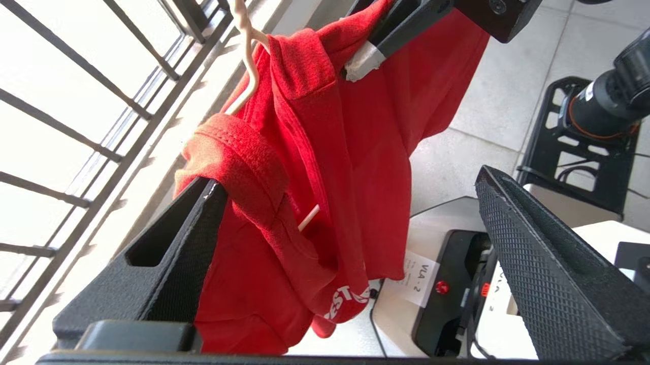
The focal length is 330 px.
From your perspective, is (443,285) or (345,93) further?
(443,285)

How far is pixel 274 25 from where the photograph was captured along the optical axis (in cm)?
102.3

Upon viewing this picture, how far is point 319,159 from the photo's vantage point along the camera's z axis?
0.630 ft

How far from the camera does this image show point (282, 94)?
16.8 cm

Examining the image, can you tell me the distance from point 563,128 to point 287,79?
0.55 metres

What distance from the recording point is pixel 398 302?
0.68 m

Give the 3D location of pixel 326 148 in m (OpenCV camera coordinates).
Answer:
(0.000, -0.022, 0.190)

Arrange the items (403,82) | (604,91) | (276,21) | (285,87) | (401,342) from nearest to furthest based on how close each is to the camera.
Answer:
(285,87) → (403,82) → (604,91) → (401,342) → (276,21)

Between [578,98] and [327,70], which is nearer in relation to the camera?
[327,70]

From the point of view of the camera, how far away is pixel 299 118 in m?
0.17

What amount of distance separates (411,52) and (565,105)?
0.45 metres

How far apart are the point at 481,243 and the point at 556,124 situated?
0.816ft

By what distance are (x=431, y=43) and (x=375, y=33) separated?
8.9 cm

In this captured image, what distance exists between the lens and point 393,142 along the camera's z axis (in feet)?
0.87

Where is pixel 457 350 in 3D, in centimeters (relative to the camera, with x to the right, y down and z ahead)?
(24.0, 30.0, 60.3)

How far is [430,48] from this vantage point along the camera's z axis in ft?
0.83

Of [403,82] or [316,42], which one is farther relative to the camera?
[403,82]

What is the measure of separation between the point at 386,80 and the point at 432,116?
9.9 centimetres

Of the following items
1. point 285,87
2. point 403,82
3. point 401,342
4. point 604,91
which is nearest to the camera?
point 285,87

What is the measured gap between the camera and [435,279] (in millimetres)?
661

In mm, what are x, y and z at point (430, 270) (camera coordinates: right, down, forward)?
(212, 169, 670)

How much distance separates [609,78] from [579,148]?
0.11m

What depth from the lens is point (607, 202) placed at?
1.633ft
